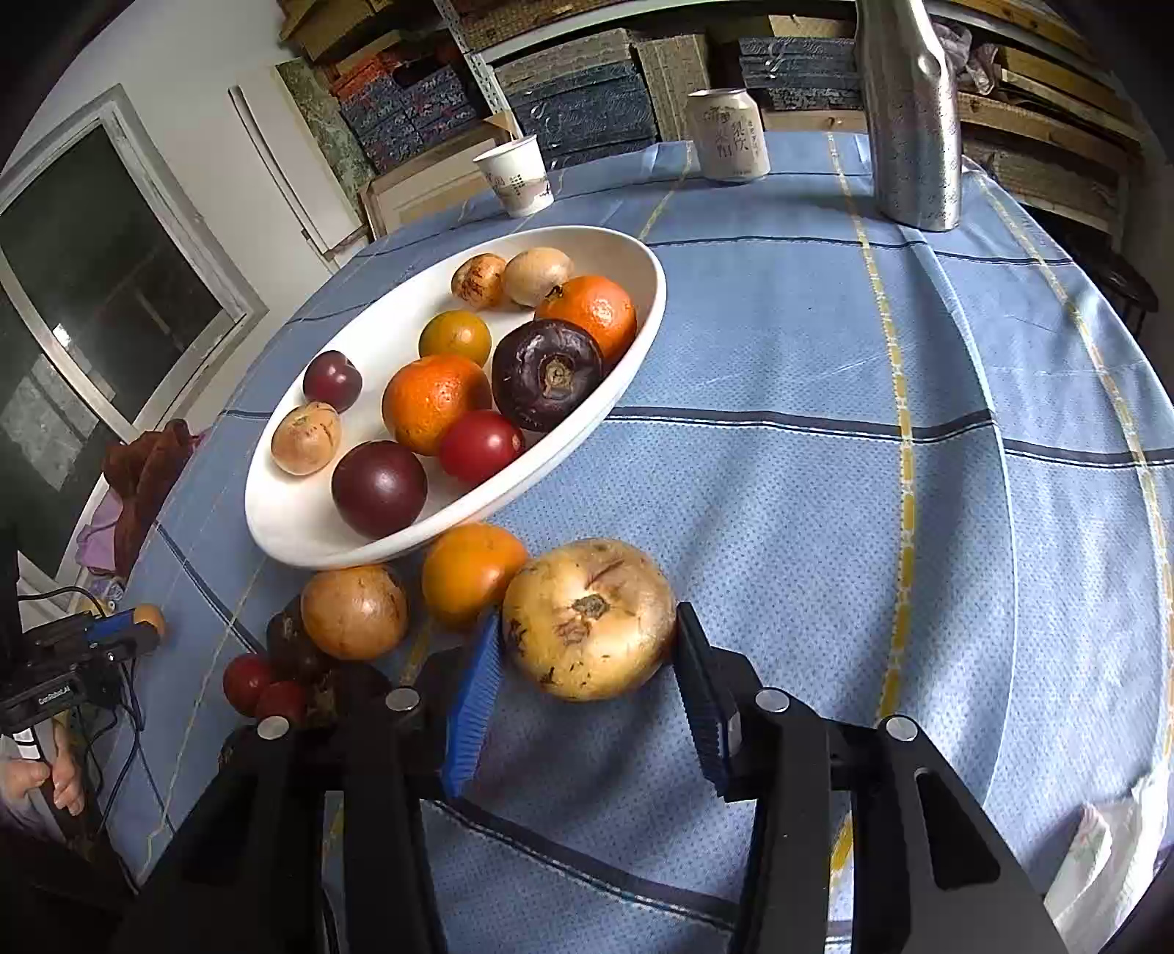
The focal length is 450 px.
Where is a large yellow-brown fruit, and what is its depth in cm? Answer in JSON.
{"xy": [588, 614], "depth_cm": 10.3}
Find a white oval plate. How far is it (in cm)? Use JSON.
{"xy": [291, 514], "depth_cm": 20.1}
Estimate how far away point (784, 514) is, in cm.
13.9
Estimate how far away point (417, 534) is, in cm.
13.3
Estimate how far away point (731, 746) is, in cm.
6.7
